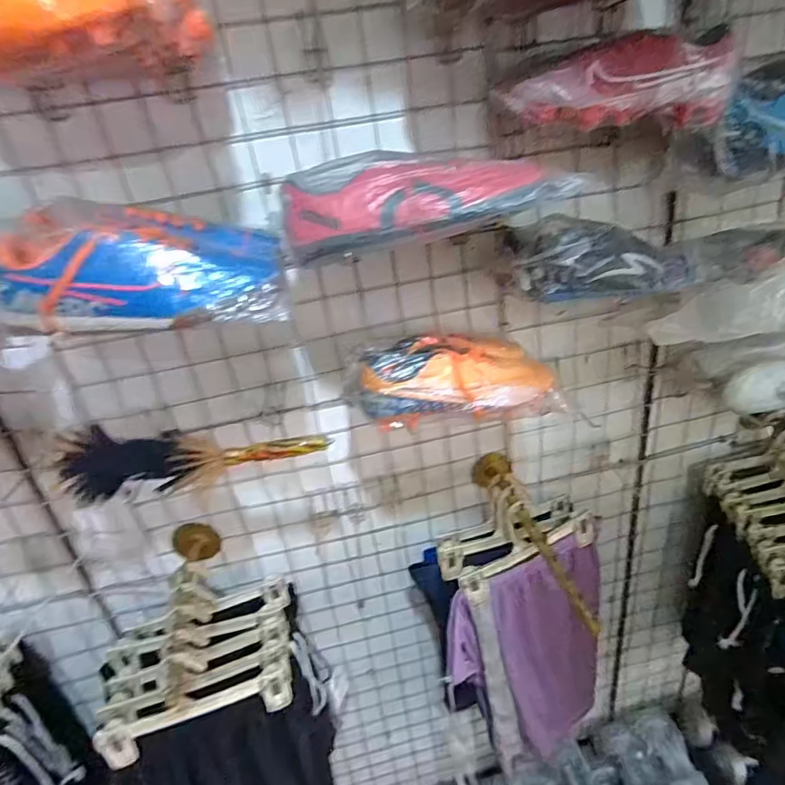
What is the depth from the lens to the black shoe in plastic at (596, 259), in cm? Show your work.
Opposite edges: (508, 277), (693, 266)
Real size across the line of sight ≈ 21.6 cm
Apparent size = sqrt((693 - 508)^2 + (277 - 266)^2) = 185 px
Focal length ≈ 500 px
Distance from the camera = focal length * real size / apparent size = 500 * 21.6 / 185 = 58.4 cm
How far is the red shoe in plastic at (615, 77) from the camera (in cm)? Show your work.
Opposite edges: (492, 90), (736, 75)
Real size across the line of sight ≈ 24.4 cm
Apparent size = sqrt((736 - 492)^2 + (90 - 75)^2) = 244 px
Distance from the camera = focal length * real size / apparent size = 500 * 24.4 / 244 = 50.0 cm
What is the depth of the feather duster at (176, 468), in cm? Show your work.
Opposite edges: (57, 475), (328, 437)
Real size across the line of sight ≈ 32.1 cm
Apparent size = sqrt((328 - 57)^2 + (475 - 437)^2) = 274 px
Distance from the camera = focal length * real size / apparent size = 500 * 32.1 / 274 = 58.6 cm
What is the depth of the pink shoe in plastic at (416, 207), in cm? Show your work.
Opposite edges: (284, 238), (589, 178)
Real size across the line of sight ≈ 30.1 cm
Apparent size = sqrt((589 - 284)^2 + (238 - 178)^2) = 311 px
Distance from the camera = focal length * real size / apparent size = 500 * 30.1 / 311 = 48.4 cm
